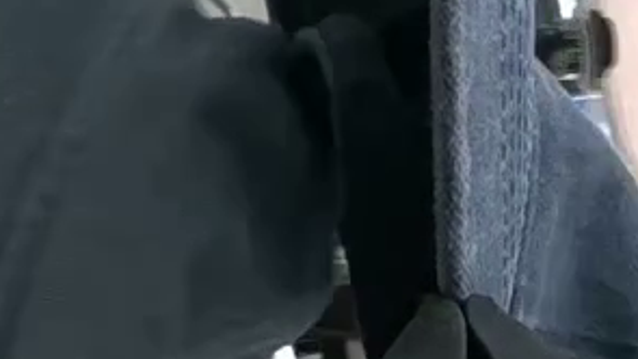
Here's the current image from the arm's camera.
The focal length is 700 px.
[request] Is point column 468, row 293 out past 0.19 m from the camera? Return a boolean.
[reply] False
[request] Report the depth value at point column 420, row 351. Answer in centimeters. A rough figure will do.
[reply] 8
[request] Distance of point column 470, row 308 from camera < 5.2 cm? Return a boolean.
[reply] False
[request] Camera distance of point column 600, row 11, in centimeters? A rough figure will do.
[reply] 44
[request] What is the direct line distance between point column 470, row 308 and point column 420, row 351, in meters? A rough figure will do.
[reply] 0.02
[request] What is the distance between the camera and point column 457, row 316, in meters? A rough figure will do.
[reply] 0.09
